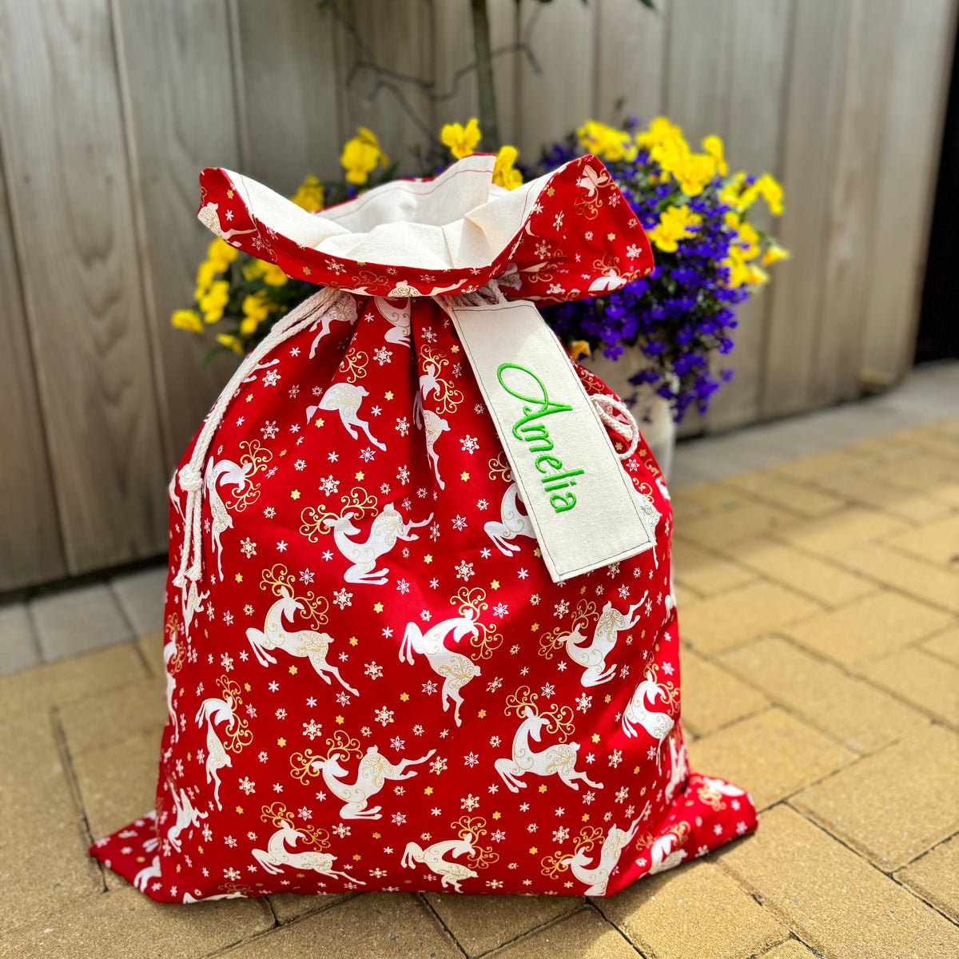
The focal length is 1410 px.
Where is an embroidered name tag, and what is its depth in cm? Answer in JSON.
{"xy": [552, 440], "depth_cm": 104.1}
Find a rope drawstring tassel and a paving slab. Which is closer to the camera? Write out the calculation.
Rope drawstring tassel: pixel (212, 425), depth ≈ 107.5 cm
Paving slab: pixel (821, 694), depth ≈ 135.4 cm
Comparison: 107.5 < 135.4
Closer: rope drawstring tassel
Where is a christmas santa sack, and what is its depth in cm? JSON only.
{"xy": [423, 570], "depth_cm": 102.6}
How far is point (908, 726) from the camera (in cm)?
129.8
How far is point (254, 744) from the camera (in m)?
1.036
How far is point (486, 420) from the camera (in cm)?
105.4
